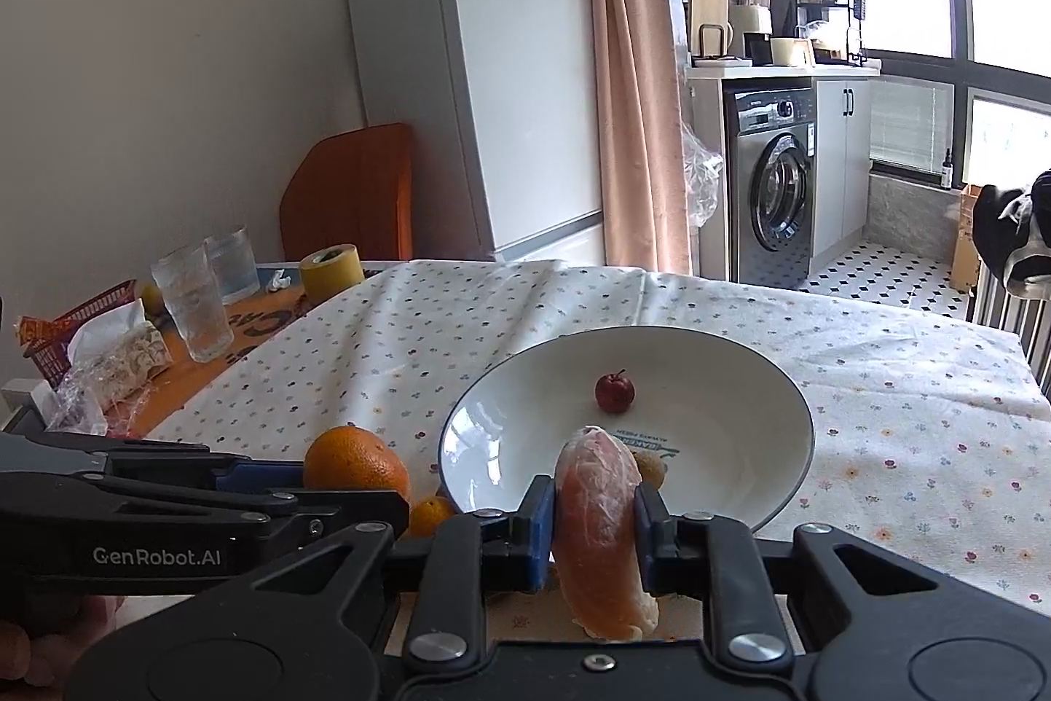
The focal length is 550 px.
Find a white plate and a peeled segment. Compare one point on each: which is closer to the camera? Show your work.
White plate: at (726, 419), depth ≈ 33.4 cm
Peeled segment: at (596, 475), depth ≈ 13.8 cm
Compare the depths: 13.8 < 33.4
Closer to the camera: peeled segment
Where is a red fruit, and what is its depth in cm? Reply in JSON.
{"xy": [612, 389], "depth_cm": 35.6}
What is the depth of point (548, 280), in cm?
56.2
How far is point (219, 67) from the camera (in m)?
0.98
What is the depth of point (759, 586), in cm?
7.1
